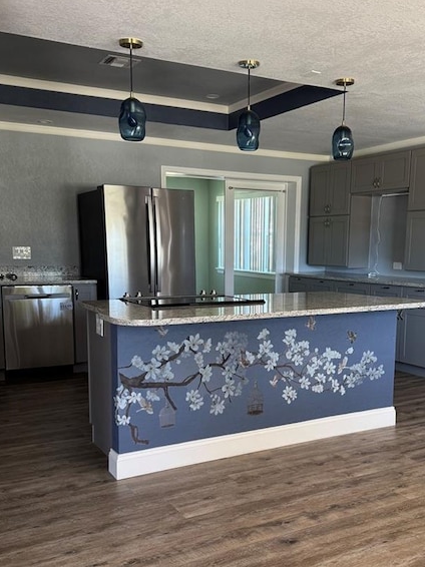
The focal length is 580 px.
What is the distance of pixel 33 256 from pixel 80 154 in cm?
113

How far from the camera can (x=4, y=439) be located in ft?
12.6

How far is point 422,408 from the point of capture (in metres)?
4.46

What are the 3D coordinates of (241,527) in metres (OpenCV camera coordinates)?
(0.13, 1.14, 2.60)

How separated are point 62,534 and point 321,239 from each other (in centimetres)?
530

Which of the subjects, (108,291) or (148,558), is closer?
(148,558)

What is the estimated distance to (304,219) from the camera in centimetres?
740

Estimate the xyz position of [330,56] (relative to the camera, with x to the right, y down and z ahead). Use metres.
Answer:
(0.69, -1.31, 3.45)

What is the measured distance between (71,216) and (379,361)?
354 cm

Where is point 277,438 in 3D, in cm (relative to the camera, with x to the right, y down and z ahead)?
(42, 101, 366)

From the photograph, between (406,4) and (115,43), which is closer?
(406,4)

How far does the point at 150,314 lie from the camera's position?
311cm

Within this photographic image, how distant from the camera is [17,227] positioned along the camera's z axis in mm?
5879

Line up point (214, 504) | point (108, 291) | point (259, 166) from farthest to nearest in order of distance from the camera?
point (259, 166) → point (108, 291) → point (214, 504)

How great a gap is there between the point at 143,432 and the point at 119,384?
1.06 ft

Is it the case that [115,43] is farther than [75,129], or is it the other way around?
[75,129]

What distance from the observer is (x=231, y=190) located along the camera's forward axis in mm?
6928

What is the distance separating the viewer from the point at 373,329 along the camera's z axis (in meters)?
3.99

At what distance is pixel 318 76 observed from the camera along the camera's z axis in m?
3.87

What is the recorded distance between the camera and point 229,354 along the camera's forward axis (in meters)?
3.47

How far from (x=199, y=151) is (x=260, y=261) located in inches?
66.3

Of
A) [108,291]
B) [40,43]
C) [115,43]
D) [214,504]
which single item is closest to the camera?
[214,504]

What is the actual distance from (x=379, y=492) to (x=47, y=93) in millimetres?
4007
